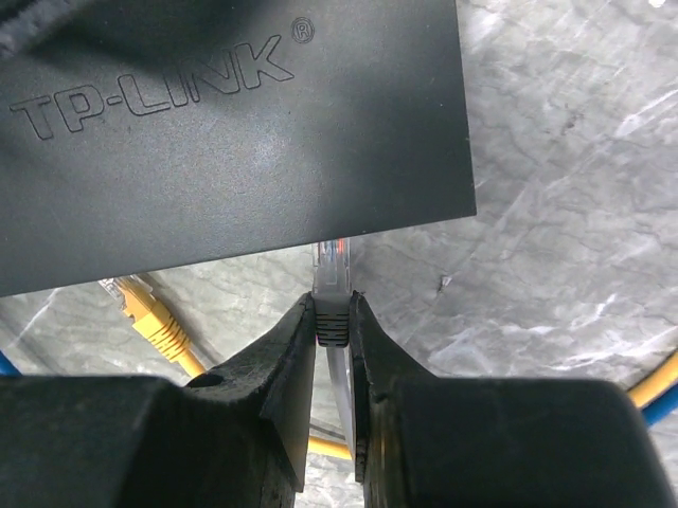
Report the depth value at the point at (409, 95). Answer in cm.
10.2 cm
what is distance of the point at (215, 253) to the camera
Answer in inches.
4.9 in
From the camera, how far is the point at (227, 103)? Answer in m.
0.105 m
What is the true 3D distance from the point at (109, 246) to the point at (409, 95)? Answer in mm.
97 mm
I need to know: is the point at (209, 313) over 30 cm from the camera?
no
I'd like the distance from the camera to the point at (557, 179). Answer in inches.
5.2 in
